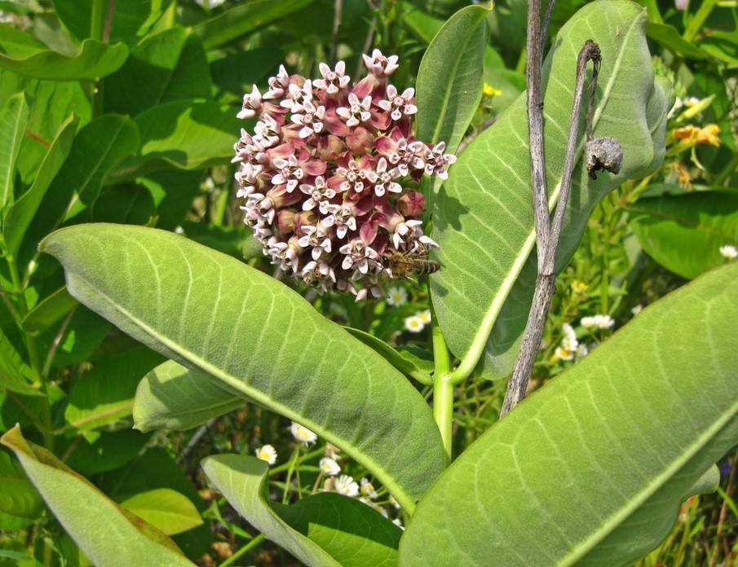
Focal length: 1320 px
Give me a length estimate for the honeybee.
Looks like 1.5 cm.
Give me the depth of the honeybee.
Looks like 35.3 cm.
